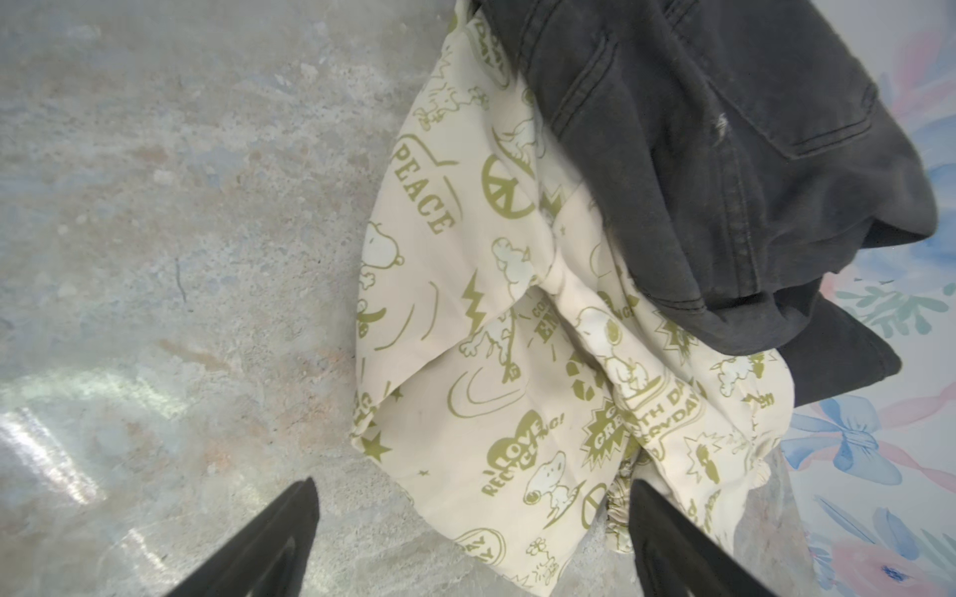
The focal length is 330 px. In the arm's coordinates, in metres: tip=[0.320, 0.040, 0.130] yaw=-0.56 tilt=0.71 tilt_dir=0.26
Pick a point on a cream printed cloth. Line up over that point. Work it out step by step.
Cream printed cloth: at (506, 432)
Where the gripper would land: (390, 430)
Offset right in the picture ~ 0.052 m
Offset up in the picture ~ -0.005 m
Picture right, in the arm's axes = (cos(yaw), sin(yaw)) = (cos(-0.56), sin(-0.56)) = (0.847, -0.531)
Picture up, in the arm's axes = (-sin(yaw), cos(yaw)) = (0.531, 0.847)
Move = offset right * picture right + offset up * picture up = 0.052 * (0.847, -0.531) + (-0.005) * (0.531, 0.847) = (0.041, -0.032) m
Goal = tip + move = (0.320, 0.040) + (0.041, -0.032) = (0.361, 0.008) m
Length of the move = sqrt(0.041**2 + (-0.032)**2) = 0.052 m
Lined up to begin with (within 0.02 m)? 0.052 >= 0.02, so no
